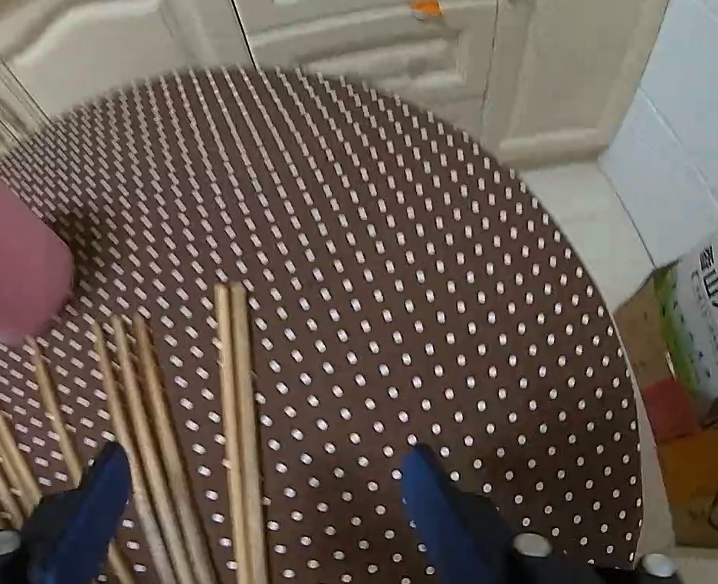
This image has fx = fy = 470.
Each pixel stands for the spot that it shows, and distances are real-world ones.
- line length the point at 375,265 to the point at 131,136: 20.4 centimeters
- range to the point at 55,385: 22.1 centimeters
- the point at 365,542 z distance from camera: 18.6 centimeters
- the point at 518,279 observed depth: 23.6 centimeters
